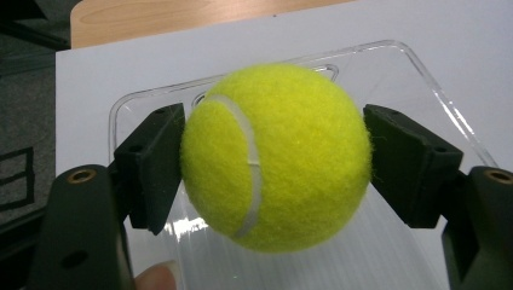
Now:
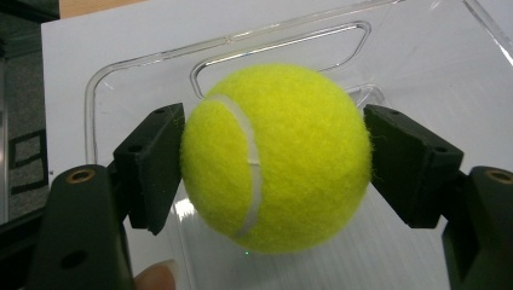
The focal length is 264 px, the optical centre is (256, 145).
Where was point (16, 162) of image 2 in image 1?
[0, 180]
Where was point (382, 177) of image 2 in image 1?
on the gripper
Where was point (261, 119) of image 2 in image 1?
moved
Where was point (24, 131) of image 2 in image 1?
[10, 148]
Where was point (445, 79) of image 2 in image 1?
[406, 110]
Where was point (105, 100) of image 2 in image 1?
[123, 122]
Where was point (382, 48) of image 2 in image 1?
[354, 83]
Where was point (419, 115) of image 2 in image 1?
hidden
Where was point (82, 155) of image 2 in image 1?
hidden
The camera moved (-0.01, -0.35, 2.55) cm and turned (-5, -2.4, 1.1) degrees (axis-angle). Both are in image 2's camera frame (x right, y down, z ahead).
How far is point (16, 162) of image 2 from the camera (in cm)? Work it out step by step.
In image 1: (0, 180)
Lens distortion: small
With the camera's turn undone = (0, 180) rotated by (5, 2.4, -1.1) degrees = (23, 160)
Disparity in x = 23 - 16 = 7 px, too small to triangulate
Depth by eye ~ 96.6 cm
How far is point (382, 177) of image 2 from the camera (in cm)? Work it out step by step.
In image 1: it moves with the camera, so can't triangulate
Depth by eye ~ 9.5 cm
